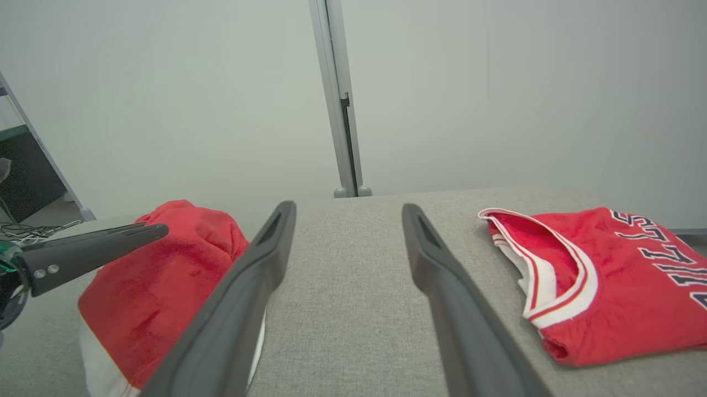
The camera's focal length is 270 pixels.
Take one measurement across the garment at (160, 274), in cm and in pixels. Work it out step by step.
Physical size: about 18.5 cm
Edges: (86, 376), (209, 209)
Size in the image = sqrt((209 - 86)^2 + (376 - 209)^2) = 207 px
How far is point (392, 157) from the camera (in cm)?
71.8
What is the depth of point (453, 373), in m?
0.06
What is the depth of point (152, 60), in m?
0.67
